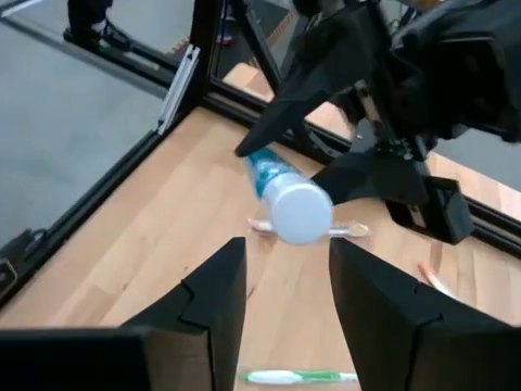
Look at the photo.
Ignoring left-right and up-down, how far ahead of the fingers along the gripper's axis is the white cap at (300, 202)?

Only counting the approach direction, the white cap at (300, 202) is forward of the fingertip plane by 17 mm.

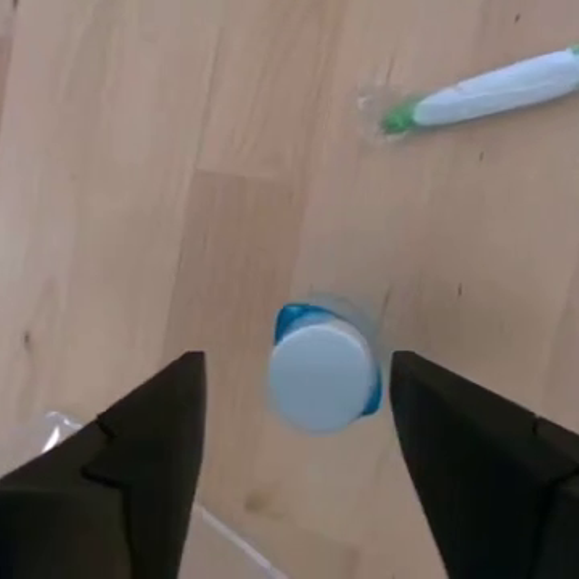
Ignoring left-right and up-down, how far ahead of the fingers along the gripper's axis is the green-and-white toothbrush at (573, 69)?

Only counting the approach direction, the green-and-white toothbrush at (573, 69) is forward of the fingertip plane by 83 mm.

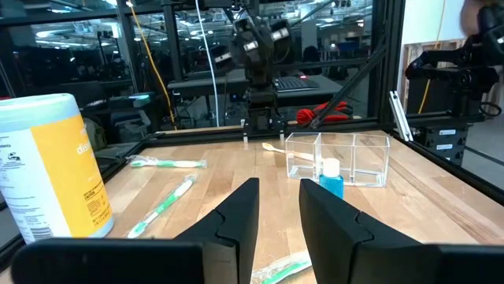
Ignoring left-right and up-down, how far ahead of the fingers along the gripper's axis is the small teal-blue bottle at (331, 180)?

Only counting the approach direction, the small teal-blue bottle at (331, 180) is forward of the fingertip plane by 230 mm.

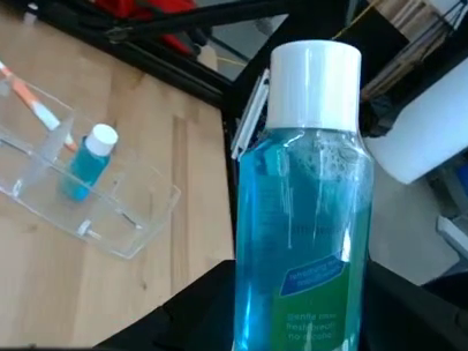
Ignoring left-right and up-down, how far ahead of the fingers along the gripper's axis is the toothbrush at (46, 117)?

Only counting the approach direction, the toothbrush at (46, 117) is forward of the fingertip plane by 338 mm.

